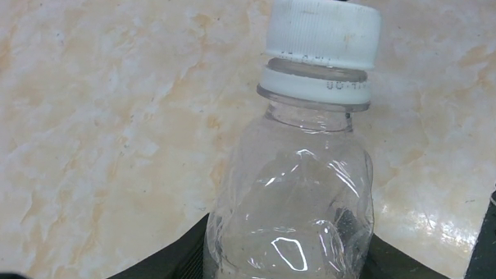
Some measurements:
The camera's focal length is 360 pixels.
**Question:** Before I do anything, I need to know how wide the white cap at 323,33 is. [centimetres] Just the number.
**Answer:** 1.4

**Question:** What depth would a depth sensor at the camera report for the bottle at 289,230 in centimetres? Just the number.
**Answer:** 9.0

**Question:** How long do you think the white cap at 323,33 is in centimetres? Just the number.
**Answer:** 2.7

